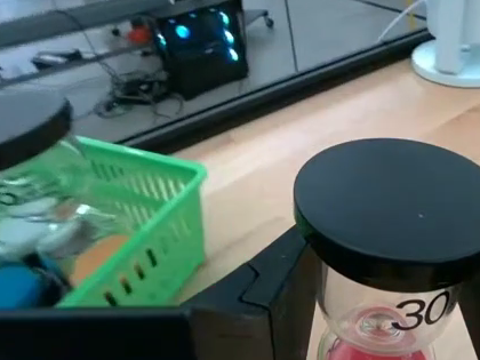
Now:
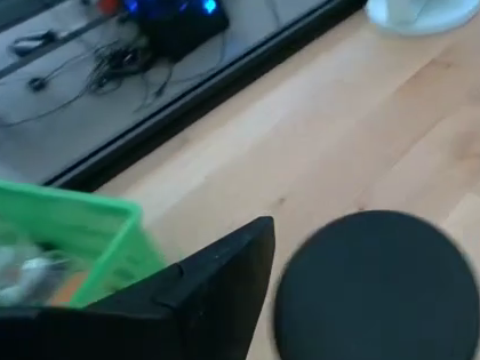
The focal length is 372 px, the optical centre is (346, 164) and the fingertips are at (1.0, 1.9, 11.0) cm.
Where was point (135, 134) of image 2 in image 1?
[166, 131]
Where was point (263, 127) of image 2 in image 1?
[306, 139]
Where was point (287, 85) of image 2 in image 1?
[327, 110]
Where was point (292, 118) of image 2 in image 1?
[334, 136]
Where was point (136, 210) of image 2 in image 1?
[201, 173]
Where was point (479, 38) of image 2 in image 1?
out of view
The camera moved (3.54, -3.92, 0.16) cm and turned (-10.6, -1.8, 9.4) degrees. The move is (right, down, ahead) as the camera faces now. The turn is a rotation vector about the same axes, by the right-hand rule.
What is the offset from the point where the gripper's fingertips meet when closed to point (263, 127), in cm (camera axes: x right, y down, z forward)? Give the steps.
In image 1: (306, 139)
Lens distortion: small
Without the rotation = (306, 139) rotated by (10.6, 1.8, -9.4) degrees = (307, 75)
Parallax in y = 75 − 127 = -52 px
Pixels from centre = 75 − 164 = -89 px
Depth = (focal length × move down − pixels from centre × move ahead) / parallax = (372 × (-3.92) − (-89) × 0.16) / (-52) = (-1458.24 − (-14.24)) / (-52) = -1444 / (-52) = 27.8 cm
Right of the camera = (x − centre x) × depth / focal length = (263 − 346) × 27.8 / 372 = -6.2 cm
Down from the camera = (y − centre y) × depth / focal length = (127 − 164) × 27.8 / 372 = -2.8 cm
Offset = (right, down, depth) − fingertips = (-6.2, -2.8, 27.8) − (1.0, 1.9, 11.0) = (-7.2, -4.7, 16.8) cm
Between the fingers? no
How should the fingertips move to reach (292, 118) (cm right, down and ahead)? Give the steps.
In image 1: (334, 136)
Lens distortion: small
Without the rotation = (334, 136) rotated by (10.6, 1.8, -9.4) degrees = (335, 67)
Parallax in y = 67 − 118 = -51 px
Pixels from centre = 67 − 164 = -97 px
Depth = (focal length × move down − pixels from centre × move ahead) / parallax = (372 × (-3.92) − (-97) × 0.16) / (-51) = (-1458.24 − (-15.52)) / (-51) = -1442.72 / (-51) = 28.3 cm
Right of the camera = (x − centre x) × depth / focal length = (292 − 346) × 28.3 / 372 = -4.1 cm
Down from the camera = (y − centre y) × depth / focal length = (118 − 164) × 28.3 / 372 = -3.5 cm
Offset = (right, down, depth) − fingertips = (-4.1, -3.5, 28.3) − (1.0, 1.9, 11.0) = (-5.1, -5.4, 17.3) cm
Between the fingers? no
